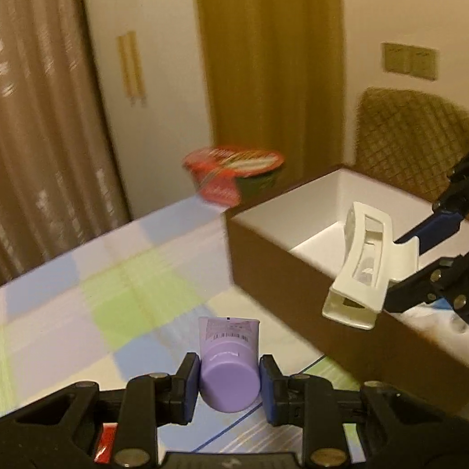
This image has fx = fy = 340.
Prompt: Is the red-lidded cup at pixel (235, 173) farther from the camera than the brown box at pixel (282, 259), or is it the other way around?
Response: the red-lidded cup

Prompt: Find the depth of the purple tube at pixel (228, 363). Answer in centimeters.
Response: 13.8 centimeters

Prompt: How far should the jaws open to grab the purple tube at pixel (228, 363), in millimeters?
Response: 25 millimeters

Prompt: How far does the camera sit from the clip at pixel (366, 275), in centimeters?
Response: 18.9 centimeters

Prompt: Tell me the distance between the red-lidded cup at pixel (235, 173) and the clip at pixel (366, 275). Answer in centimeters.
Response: 41.8 centimeters

